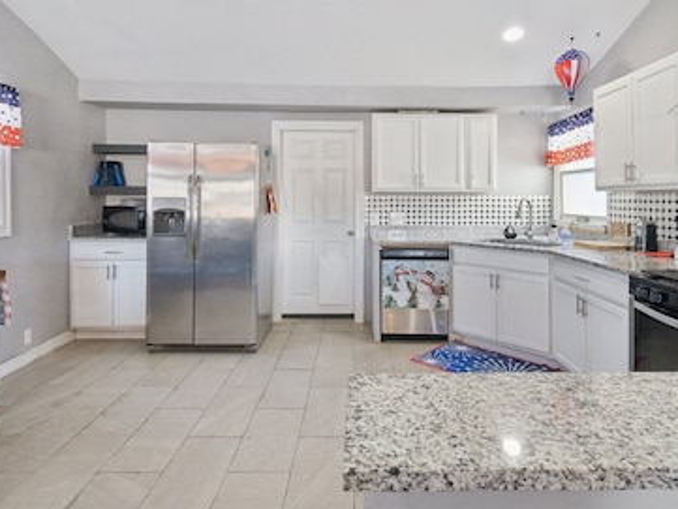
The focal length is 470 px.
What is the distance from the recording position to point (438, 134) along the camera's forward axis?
410cm

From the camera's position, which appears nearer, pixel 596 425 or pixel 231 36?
pixel 596 425

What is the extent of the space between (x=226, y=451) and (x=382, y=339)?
1938mm

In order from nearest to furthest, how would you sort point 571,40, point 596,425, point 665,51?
point 596,425
point 665,51
point 571,40

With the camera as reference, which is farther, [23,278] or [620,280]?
[23,278]

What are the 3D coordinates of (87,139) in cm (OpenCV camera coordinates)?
(-227, -107, 433)

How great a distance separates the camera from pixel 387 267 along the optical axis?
402 cm

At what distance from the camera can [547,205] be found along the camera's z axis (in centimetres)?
447

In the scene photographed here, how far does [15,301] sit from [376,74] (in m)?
3.25

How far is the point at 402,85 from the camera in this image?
13.3 feet

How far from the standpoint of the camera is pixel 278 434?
2568 mm

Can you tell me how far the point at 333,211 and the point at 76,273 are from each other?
229 centimetres

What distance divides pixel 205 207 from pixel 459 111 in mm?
2404

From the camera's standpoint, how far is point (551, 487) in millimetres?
529

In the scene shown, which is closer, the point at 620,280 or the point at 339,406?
the point at 620,280

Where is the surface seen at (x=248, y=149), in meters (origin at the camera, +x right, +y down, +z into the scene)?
(-0.71, -0.86, 3.75)

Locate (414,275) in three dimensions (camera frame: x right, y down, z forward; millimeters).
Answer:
(649, 155, 3998)

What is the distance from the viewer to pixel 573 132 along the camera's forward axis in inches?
153

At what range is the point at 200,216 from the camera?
12.5 ft

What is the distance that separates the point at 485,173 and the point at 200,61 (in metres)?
2.64

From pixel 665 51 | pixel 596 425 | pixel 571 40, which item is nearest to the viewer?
pixel 596 425

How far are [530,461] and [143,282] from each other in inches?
158

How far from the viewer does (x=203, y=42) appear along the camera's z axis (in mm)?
3612
